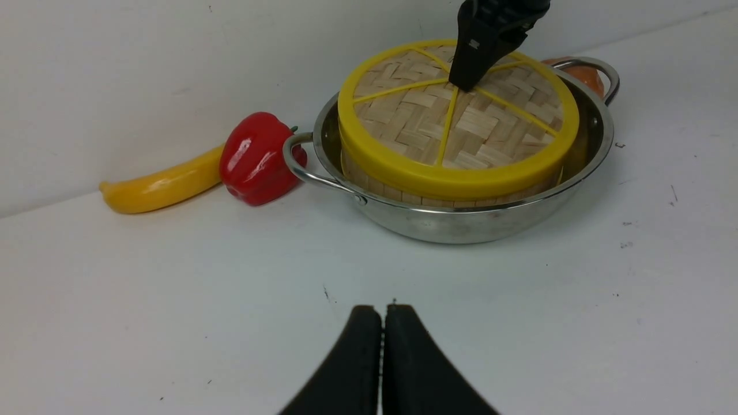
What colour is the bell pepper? Red, with a green stem
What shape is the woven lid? Round
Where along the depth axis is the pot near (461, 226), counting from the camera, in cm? 42.2 cm
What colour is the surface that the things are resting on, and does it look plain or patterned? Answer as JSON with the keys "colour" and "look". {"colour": "white", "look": "plain"}
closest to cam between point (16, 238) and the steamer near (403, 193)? the steamer near (403, 193)
